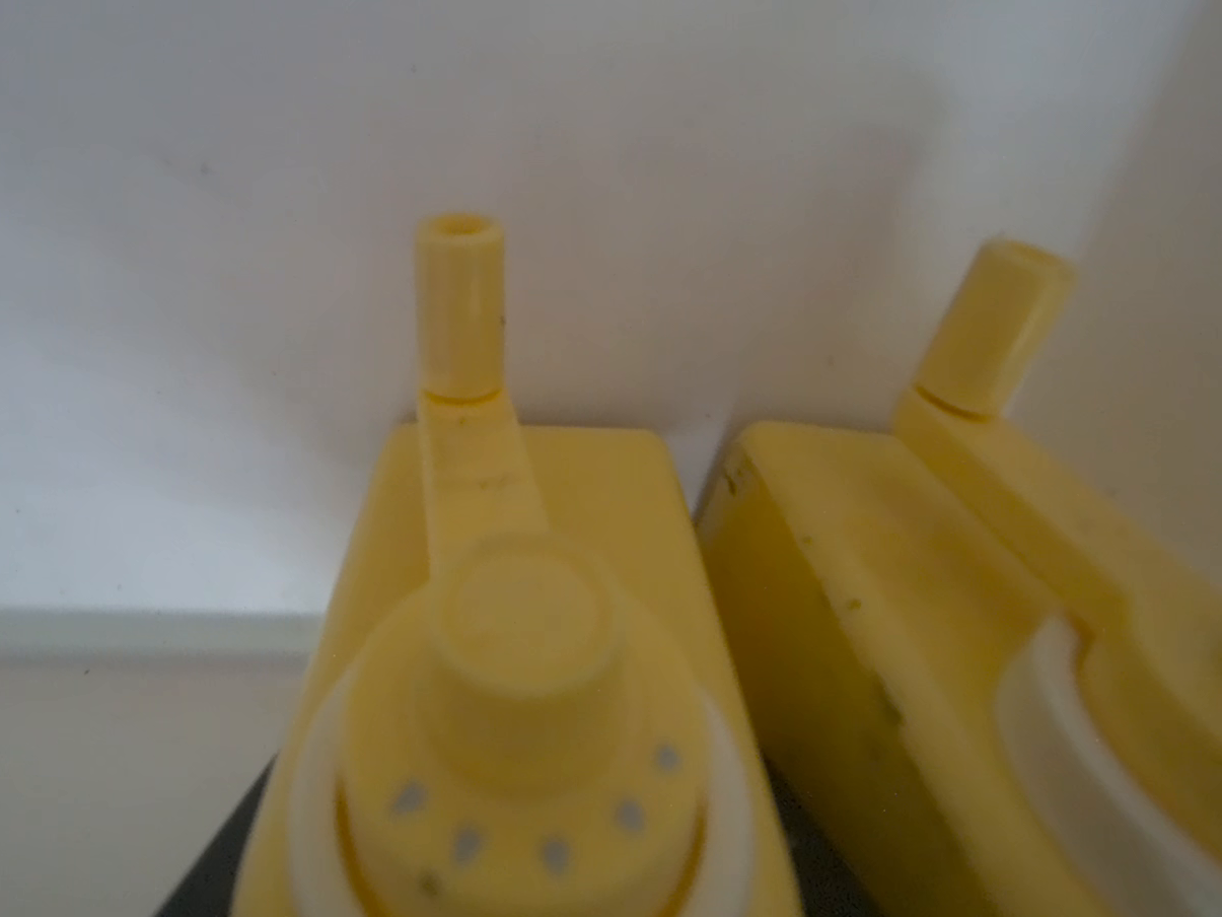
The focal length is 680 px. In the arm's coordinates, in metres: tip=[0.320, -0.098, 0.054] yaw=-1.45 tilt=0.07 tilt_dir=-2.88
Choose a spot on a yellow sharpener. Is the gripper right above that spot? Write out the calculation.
Yellow sharpener: at (498, 509)
Where the gripper would land: (522, 532)
Offset right in the image ≈ -0.003 m
Offset up in the image ≈ 0.041 m
Image right, in the arm's axes = (cos(yaw), sin(yaw)) = (cos(-1.45), sin(-1.45)) = (0.121, -0.993)
Image up, in the arm's axes = (-sin(yaw), cos(yaw)) = (0.993, 0.121)
Move = offset right * image right + offset up * image up = -0.003 * (0.121, -0.993) + 0.041 * (0.993, 0.121) = (0.040, 0.008) m
New position = tip + move = (0.320, -0.098) + (0.040, 0.008) = (0.360, -0.090) m
Distance to move = sqrt(0.040^2 + 0.008^2) = 0.041 m
Lined up (within 0.02 m)? 0.041 >= 0.02, so no
